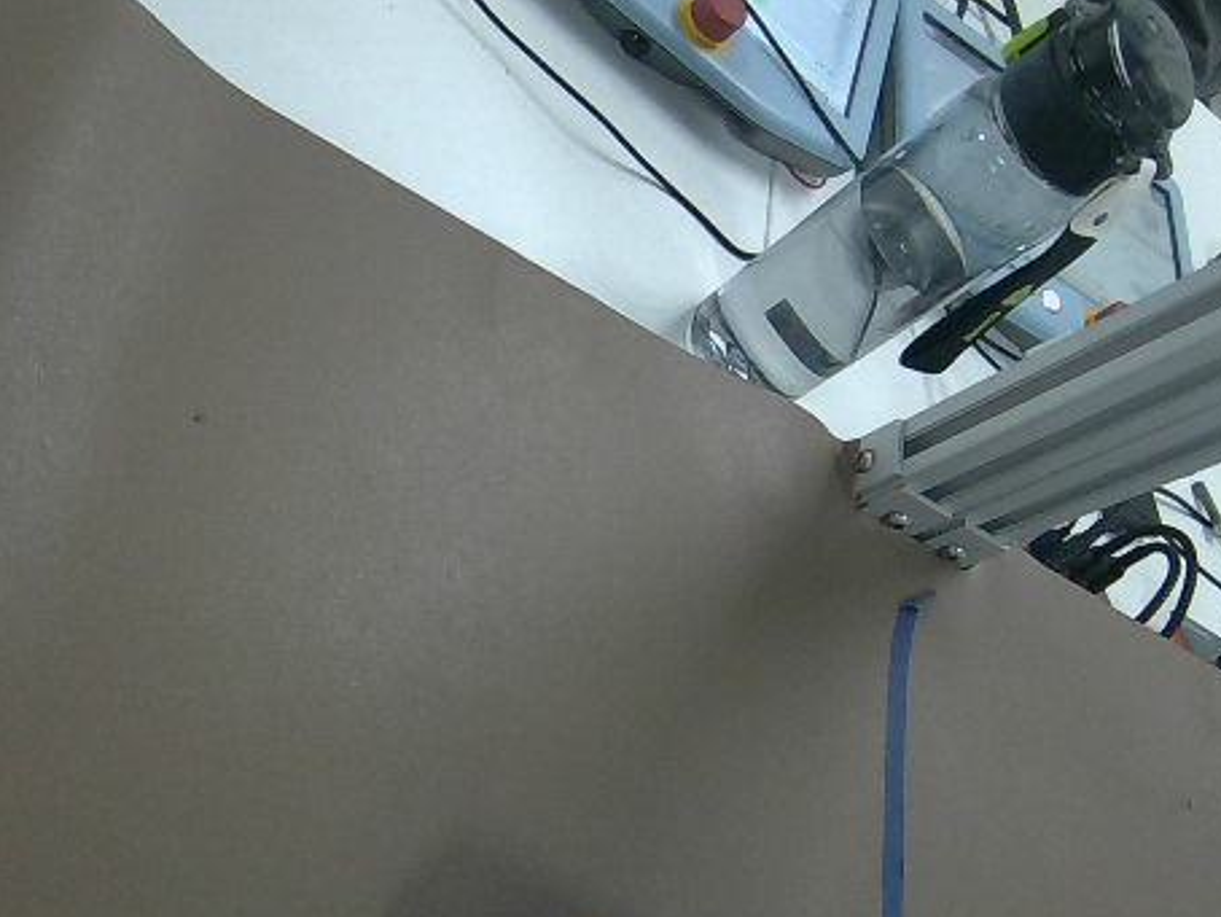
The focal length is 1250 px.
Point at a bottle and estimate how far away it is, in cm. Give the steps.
Position in the image: (1015, 154)
Opposite edges: (903, 143), (989, 273)
Span in the image = √((989 − 903)² + (273 − 143)²) = 156 px
True span ≈ 6.6 cm
Depth = focal length × true span / span in the image = 1250 × 6.6 / 156 = 52.9 cm
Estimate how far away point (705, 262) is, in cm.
66.2
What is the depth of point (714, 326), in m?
0.63
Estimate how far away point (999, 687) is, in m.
0.50
